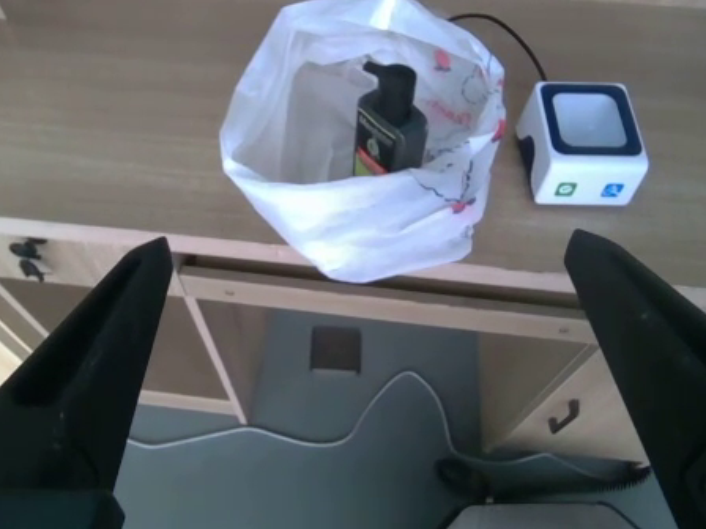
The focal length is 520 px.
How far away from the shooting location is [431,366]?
119.1 cm

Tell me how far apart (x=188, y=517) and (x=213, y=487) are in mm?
70

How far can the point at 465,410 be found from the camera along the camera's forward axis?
1134mm

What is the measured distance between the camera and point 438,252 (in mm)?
458

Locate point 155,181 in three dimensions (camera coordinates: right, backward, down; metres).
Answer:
(-0.201, -0.523, -0.084)

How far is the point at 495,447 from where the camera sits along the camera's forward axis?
1.028m

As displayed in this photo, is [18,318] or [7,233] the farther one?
[18,318]

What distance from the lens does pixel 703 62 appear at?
2.268 feet

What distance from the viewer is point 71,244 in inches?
21.28

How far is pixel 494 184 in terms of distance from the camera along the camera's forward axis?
550 millimetres

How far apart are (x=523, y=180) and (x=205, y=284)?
1.193 feet

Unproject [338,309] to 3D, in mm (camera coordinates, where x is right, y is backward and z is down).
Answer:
(-17, -606, 53)

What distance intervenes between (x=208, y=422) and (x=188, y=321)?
223 mm

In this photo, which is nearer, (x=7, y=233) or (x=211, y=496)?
(x=7, y=233)

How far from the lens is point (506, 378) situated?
0.970 m

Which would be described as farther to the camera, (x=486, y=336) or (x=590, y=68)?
(x=486, y=336)

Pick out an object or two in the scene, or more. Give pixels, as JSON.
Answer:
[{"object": "pale cord", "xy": [366, 411]}]

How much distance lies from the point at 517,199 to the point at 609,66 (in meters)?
0.274
